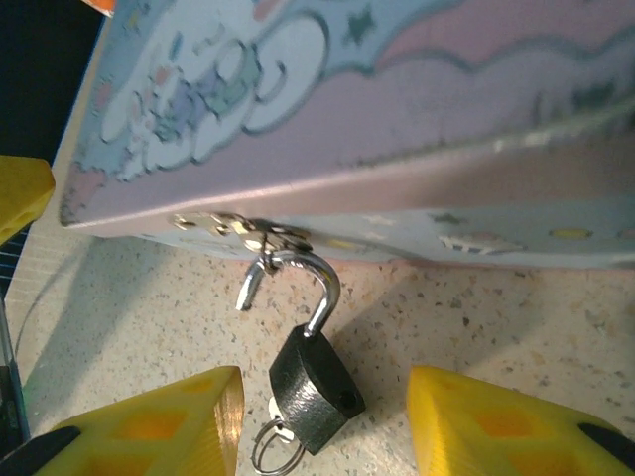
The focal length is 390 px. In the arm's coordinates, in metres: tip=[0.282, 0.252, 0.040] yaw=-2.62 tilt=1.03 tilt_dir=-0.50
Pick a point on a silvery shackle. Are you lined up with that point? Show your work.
Silvery shackle: at (326, 287)
Spot straight below the gripper: (395, 386)
Error right in the picture ≈ -0.003 m
Error up in the picture ≈ 0.026 m
Picture right, in the arm's axes = (cos(yaw), sin(yaw)) = (cos(-2.62), sin(-2.62)) = (-0.867, -0.498)
Picture up, in the arm's axes = (-sin(yaw), cos(yaw)) = (0.498, -0.867)
Move = error right * picture right + error up * picture up = -0.003 * (-0.867, -0.498) + 0.026 * (0.498, -0.867) = (0.016, -0.021) m
New position = tip + move = (0.282, 0.252) + (0.016, -0.021) = (0.298, 0.231) m
Distance to move = sqrt(0.016^2 + (-0.021)^2) = 0.026 m
Lined up (within 0.02 m)? 0.026 >= 0.02, so no
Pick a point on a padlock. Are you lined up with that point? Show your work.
Padlock: at (316, 383)
Spot straight below the gripper: (395, 386)
Error right in the picture ≈ -0.015 m
Error up in the picture ≈ 0.000 m
Picture right, in the arm's axes = (cos(yaw), sin(yaw)) = (cos(-2.62), sin(-2.62)) = (-0.867, -0.498)
Picture up, in the arm's axes = (-sin(yaw), cos(yaw)) = (0.498, -0.867)
Move = error right * picture right + error up * picture up = -0.015 * (-0.867, -0.498) + 0.000 * (0.498, -0.867) = (0.013, 0.007) m
New position = tip + move = (0.282, 0.252) + (0.013, 0.007) = (0.295, 0.259) m
Distance to move = sqrt(0.013^2 + 0.007^2) = 0.015 m
Lined up (within 0.02 m)? 0.015 < 0.02, so yes
